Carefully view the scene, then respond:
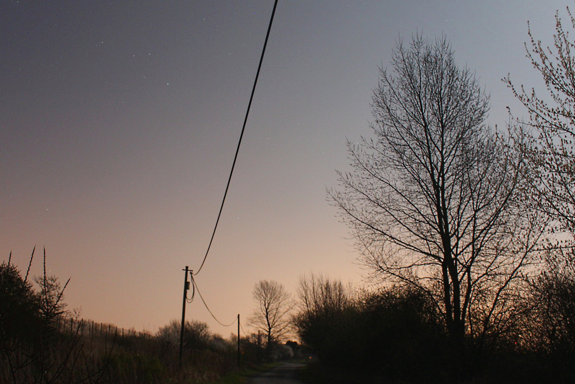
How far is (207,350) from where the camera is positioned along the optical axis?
5256 centimetres

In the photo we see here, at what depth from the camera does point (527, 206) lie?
45.0ft

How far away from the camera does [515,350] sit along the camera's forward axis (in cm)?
1539

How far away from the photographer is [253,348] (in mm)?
78095

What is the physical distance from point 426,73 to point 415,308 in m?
10.6

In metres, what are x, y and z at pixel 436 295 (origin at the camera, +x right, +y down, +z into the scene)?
(6.11, 4.23, 18.89)

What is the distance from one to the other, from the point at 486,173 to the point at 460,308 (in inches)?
209

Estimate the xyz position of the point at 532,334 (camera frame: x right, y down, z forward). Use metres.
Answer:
(7.54, 4.40, 14.27)

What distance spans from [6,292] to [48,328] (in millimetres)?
544

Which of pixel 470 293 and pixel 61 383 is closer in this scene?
pixel 61 383

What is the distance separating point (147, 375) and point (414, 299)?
12.1 m

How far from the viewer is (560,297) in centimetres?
1263

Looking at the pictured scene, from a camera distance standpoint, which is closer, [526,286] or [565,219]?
[565,219]

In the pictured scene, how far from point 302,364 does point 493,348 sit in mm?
50486

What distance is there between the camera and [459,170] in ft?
59.7

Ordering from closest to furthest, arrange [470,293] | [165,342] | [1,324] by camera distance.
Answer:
[1,324]
[470,293]
[165,342]

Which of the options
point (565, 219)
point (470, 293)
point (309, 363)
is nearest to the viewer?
point (565, 219)

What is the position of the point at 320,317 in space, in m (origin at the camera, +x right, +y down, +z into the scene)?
(2.74, 10.57, 38.71)

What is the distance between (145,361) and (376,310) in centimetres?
1148

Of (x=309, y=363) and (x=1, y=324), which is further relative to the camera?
(x=309, y=363)

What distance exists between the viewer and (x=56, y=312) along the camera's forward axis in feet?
11.9

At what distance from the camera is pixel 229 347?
253 feet

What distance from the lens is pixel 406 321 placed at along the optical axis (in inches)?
852
